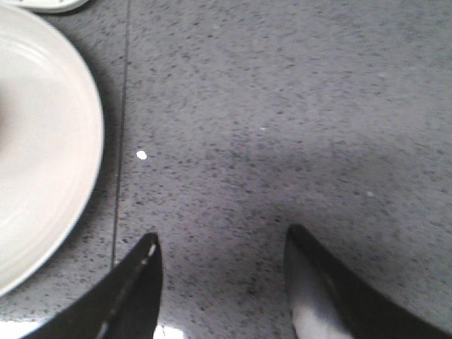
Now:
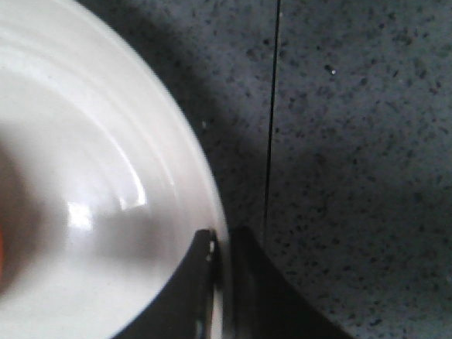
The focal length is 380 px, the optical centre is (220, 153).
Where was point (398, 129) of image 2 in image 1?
[189, 96]
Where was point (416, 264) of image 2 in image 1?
[203, 163]
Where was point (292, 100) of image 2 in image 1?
[136, 83]
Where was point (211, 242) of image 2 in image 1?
on the gripper
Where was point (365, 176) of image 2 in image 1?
[174, 119]
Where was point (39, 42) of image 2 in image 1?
[5, 51]
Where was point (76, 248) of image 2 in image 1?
[8, 157]
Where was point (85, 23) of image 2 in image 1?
[30, 42]
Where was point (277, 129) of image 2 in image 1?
[128, 97]
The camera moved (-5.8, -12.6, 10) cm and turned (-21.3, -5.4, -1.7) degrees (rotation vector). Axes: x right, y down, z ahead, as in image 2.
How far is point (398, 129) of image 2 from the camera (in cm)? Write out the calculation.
Match in image 1: (189, 96)
Lens distortion: small
Without the rotation = (189, 96) rotated by (21.3, 5.4, 1.7) degrees = (228, -65)
Shift in y = -65 - 129 = -194 px
Pixels from centre = -65 - 153 = -218 px
Depth = (focal length × move down - pixels from centre × move ahead) / shift = (380 × (-12.6) - (-218) × 10) / (-194) = (-4788 - (-2180)) / (-194) = -2608 / (-194) = 13.4 cm
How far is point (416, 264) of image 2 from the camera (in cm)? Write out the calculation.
Match in image 1: (203, 163)
Lens distortion: small
Without the rotation = (203, 163) rotated by (21.3, 5.4, 1.7) degrees = (241, 16)
Shift in y = 16 - 264 = -248 px
Pixels from centre = 16 - 153 = -137 px
Depth = (focal length × move down - pixels from centre × move ahead) / shift = (380 × (-12.6) - (-137) × 10) / (-248) = (-4788 - (-1370)) / (-248) = -3418 / (-248) = 13.8 cm
